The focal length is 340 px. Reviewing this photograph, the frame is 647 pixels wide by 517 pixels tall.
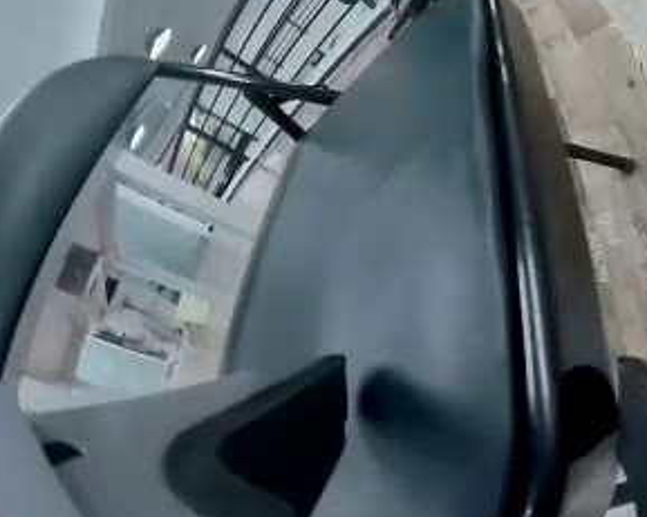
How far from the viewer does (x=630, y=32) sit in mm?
390

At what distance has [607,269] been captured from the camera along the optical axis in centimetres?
36.5

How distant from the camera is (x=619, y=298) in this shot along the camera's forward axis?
342 mm

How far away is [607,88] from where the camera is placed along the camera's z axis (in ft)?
1.391

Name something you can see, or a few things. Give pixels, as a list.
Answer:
- backrest [41, 193]
- seat [397, 307]
